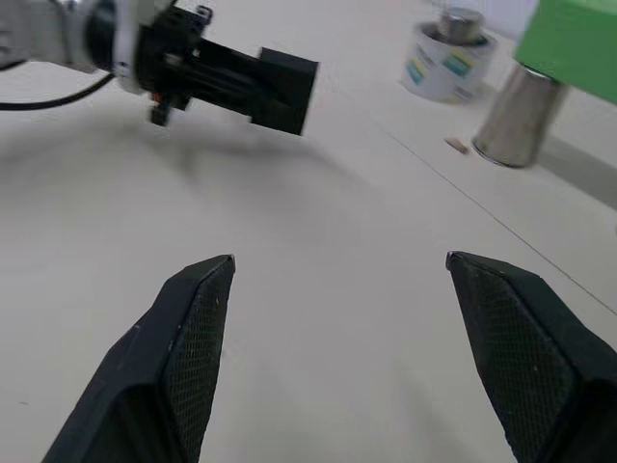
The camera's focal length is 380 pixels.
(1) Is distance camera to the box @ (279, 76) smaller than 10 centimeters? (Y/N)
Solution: N.
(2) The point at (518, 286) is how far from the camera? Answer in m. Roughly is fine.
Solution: ~0.07 meters.
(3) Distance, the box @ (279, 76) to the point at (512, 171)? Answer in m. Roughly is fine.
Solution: ~0.22 meters.
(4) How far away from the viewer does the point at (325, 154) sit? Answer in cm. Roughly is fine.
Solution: ~31 centimeters.
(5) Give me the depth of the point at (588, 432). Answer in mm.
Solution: ~59 millimeters.
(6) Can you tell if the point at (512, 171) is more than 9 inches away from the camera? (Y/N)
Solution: Y.
